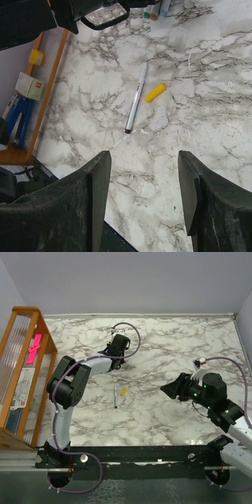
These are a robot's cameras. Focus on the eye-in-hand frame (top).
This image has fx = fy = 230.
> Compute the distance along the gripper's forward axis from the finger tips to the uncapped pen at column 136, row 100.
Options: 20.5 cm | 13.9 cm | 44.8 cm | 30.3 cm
20.5 cm
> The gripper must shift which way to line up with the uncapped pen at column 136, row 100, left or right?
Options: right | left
left
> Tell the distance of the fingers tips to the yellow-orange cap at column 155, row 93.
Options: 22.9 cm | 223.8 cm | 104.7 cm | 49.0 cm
22.9 cm
